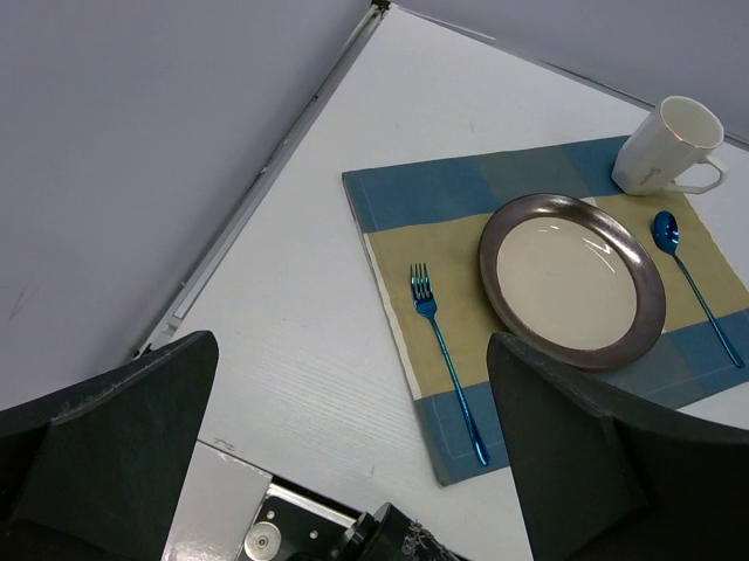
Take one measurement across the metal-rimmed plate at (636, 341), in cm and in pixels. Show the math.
Real size ≈ 22.1 cm
Opposite edges: (484, 231), (660, 331)
Size in the image = √((660 - 484)² + (331 - 231)²) = 202 px
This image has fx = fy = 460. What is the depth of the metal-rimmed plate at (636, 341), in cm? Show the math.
Distance from the camera = focal length × real size / size in the image = 460 × 22.1 / 202 = 50.3 cm
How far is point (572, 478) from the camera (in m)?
0.09
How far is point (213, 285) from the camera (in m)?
0.47
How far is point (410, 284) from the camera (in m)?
0.50
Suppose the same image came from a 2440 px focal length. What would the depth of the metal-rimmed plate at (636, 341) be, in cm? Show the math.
Distance from the camera = focal length × real size / size in the image = 2440 × 22.1 / 202 = 267.0 cm
